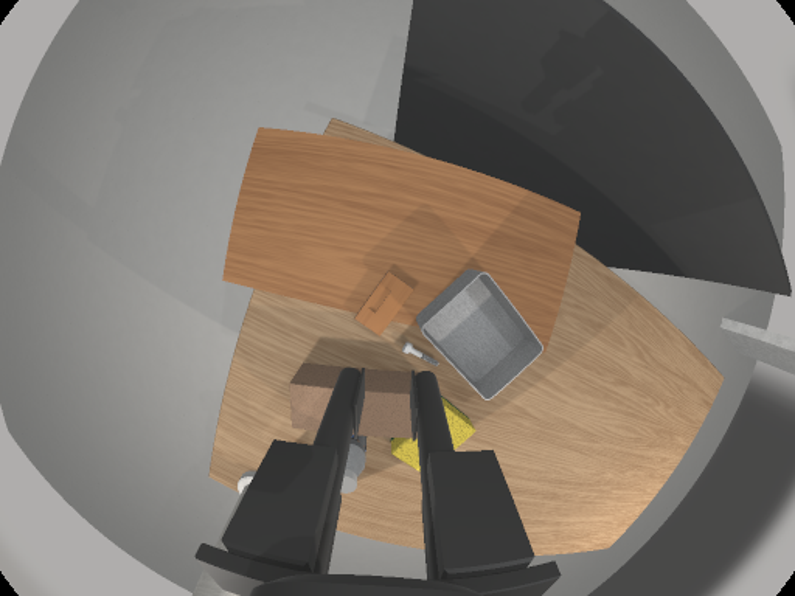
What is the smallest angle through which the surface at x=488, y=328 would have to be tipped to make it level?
0°

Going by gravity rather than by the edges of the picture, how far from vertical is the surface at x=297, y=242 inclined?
90°

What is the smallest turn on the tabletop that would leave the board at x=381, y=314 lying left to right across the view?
54°

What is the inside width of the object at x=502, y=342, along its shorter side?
10 centimetres

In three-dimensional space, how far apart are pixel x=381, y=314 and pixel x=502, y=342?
18 centimetres

